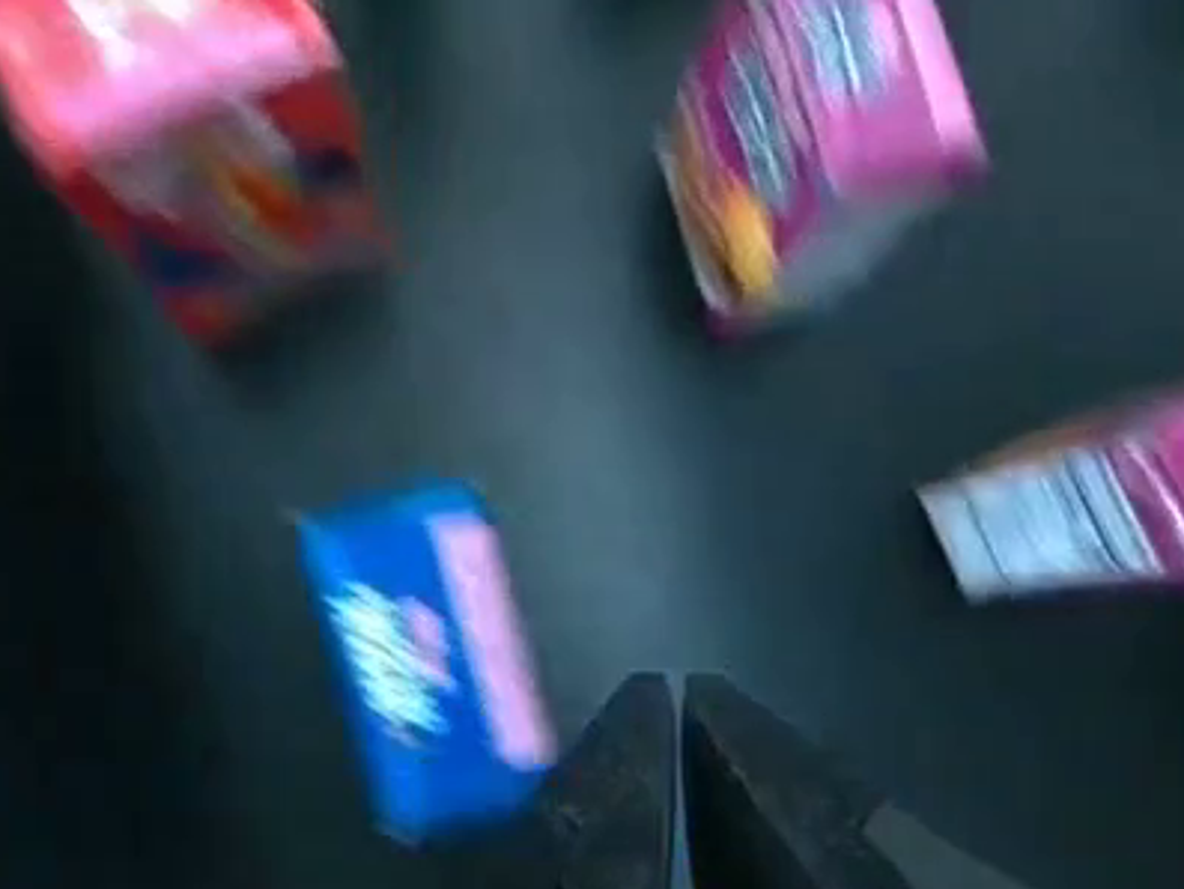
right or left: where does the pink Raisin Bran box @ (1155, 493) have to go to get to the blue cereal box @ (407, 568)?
Left.
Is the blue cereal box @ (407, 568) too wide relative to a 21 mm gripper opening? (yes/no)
Yes.
